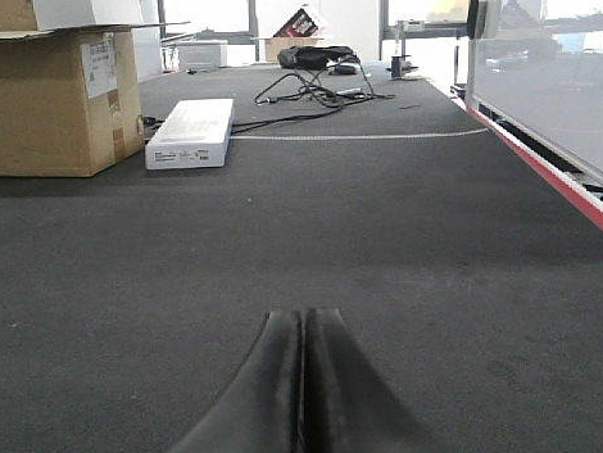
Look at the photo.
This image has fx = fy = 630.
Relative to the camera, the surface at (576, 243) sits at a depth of 73.0 centimetres.
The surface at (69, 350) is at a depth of 53.5 centimetres.
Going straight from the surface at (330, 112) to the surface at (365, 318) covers 120.6 centimetres.
